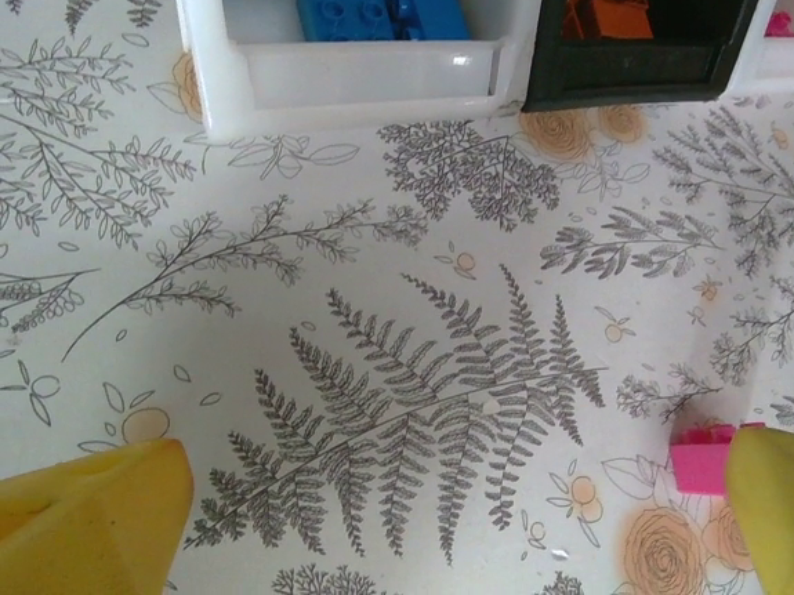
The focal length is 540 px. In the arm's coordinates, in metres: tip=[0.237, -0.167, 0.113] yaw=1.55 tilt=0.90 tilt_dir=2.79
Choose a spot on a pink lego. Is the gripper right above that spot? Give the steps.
Pink lego: pixel (698, 450)
Spot straight below the gripper: (346, 471)
Offset right in the image ≈ 0.135 m
Offset up in the image ≈ 0.006 m
Image right, in the arm's axes = (cos(yaw), sin(yaw)) = (cos(1.55), sin(1.55)) = (0.021, 1.000)
Image up, in the arm's axes = (-sin(yaw), cos(yaw)) = (-1.000, 0.021)
Move = offset right × image right + offset up × image up = 0.135 × (0.021, 1.000) + 0.006 × (-1.000, 0.021) = (-0.003, 0.135) m
Goal = tip + move = (0.237, -0.167) + (-0.003, 0.135) = (0.234, -0.032) m
Length of the move = √((-0.003)² + 0.135²) = 0.135 m
Lined up (within 0.02 m)? 0.135 ≥ 0.02, so no
